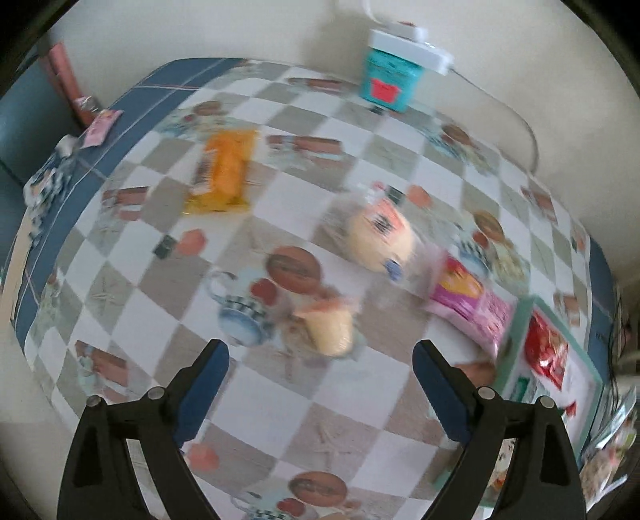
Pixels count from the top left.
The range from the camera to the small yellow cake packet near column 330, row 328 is 16.9 cm.
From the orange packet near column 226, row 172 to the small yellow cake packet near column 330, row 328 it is 16.1 cm.
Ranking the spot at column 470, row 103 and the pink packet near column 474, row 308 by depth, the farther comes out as the spot at column 470, row 103.
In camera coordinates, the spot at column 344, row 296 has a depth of 21.2 cm.
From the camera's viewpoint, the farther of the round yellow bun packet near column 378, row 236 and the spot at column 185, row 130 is the spot at column 185, row 130.
